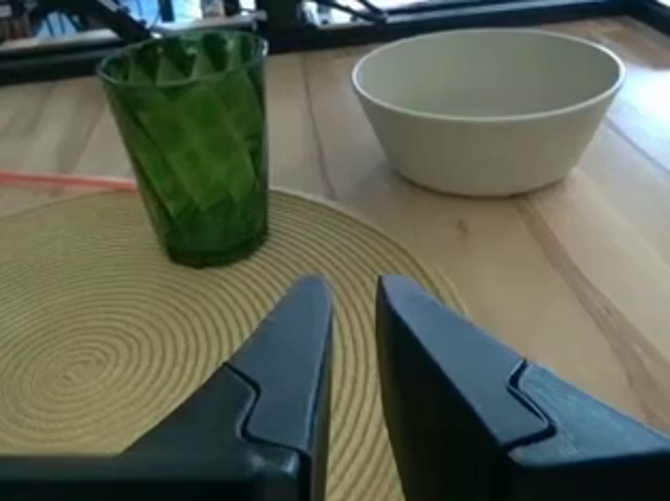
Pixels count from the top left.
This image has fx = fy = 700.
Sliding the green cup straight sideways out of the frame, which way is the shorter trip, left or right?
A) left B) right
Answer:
A) left
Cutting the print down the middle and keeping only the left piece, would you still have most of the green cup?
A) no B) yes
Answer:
B) yes
